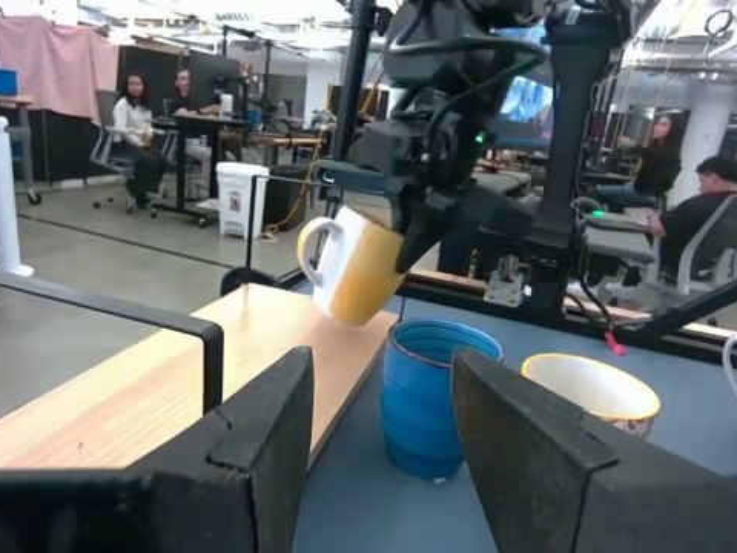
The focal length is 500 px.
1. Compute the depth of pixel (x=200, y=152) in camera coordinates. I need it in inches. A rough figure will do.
about 166 in
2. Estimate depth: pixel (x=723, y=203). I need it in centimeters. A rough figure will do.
about 249 cm
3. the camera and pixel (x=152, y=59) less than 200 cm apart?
no
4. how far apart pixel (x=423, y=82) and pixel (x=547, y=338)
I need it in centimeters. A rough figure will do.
about 43 cm
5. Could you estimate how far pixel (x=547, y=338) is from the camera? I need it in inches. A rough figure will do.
about 27 in
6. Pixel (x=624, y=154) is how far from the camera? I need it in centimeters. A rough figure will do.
about 384 cm
